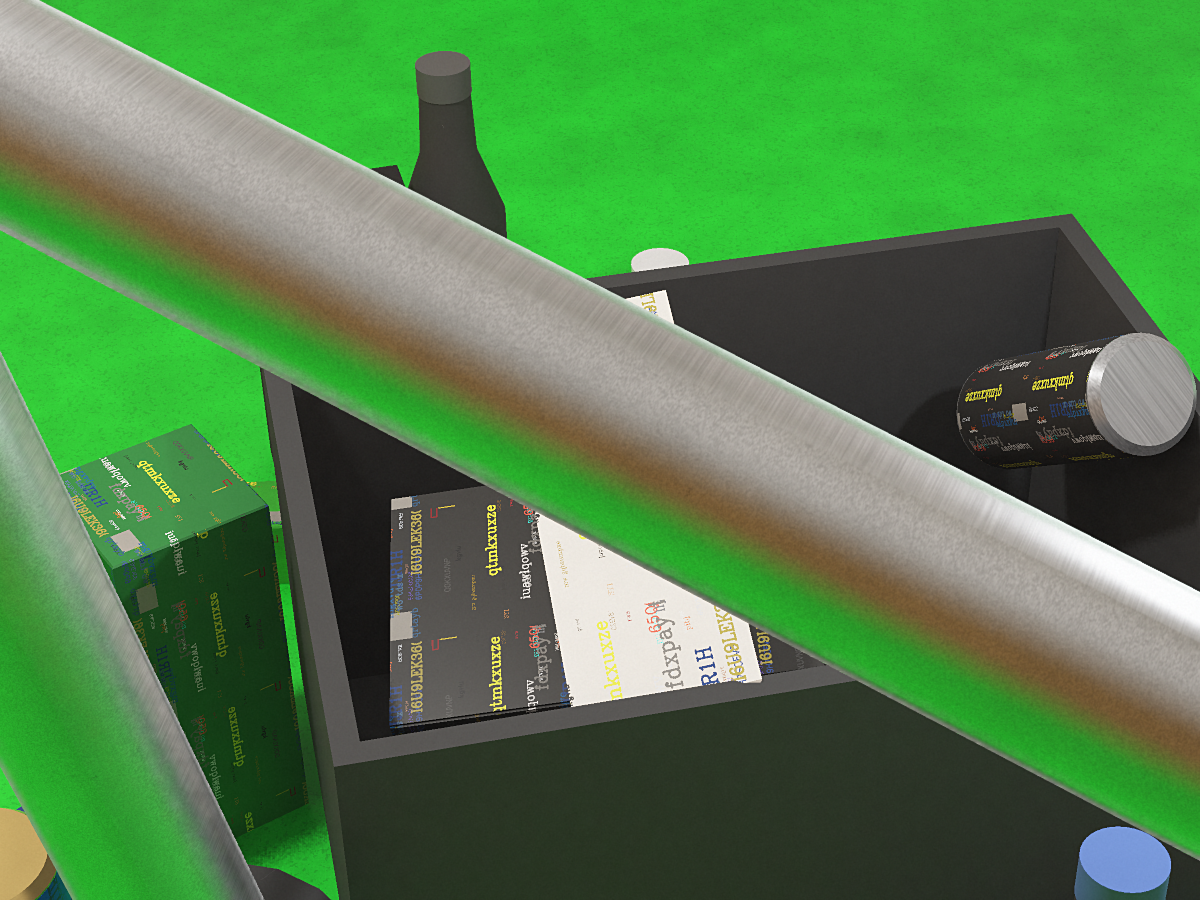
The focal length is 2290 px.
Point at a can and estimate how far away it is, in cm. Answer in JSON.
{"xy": [1078, 403], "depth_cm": 98.2}
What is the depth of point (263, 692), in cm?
106.1
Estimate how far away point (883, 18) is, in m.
1.80
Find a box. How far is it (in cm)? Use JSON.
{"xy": [203, 610], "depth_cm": 101.5}
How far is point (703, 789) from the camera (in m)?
0.87
